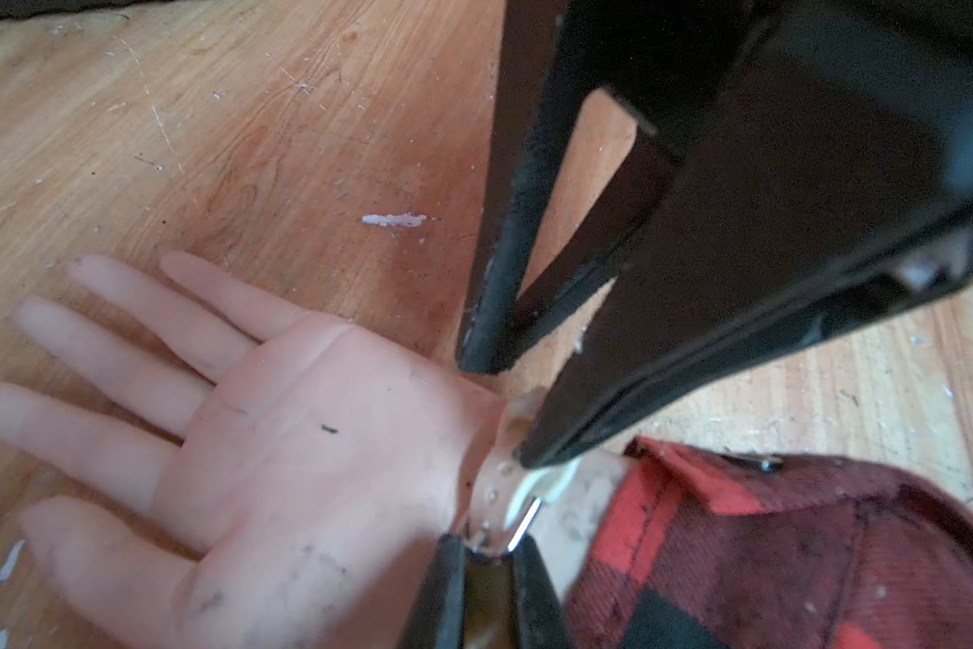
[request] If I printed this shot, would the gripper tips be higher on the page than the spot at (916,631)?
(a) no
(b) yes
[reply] (b)
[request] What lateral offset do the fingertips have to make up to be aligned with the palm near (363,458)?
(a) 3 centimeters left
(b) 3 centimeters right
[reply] (a)
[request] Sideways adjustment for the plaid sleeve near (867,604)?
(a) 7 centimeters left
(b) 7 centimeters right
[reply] (b)
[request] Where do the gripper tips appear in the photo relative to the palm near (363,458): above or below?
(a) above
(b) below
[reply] (b)
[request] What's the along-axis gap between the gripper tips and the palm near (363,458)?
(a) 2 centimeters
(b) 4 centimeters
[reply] (a)
